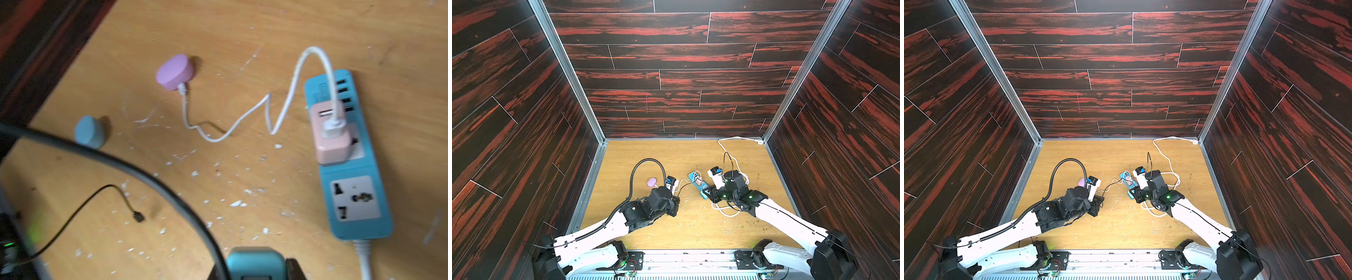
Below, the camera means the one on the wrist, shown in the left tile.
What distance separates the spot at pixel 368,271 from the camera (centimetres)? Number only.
16.5

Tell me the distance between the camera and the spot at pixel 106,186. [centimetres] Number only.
35.8

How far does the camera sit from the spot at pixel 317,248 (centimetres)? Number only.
19.7

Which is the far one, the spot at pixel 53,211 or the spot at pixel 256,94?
spot at pixel 53,211

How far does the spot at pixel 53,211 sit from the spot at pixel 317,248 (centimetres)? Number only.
42.4

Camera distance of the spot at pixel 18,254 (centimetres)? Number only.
36.9

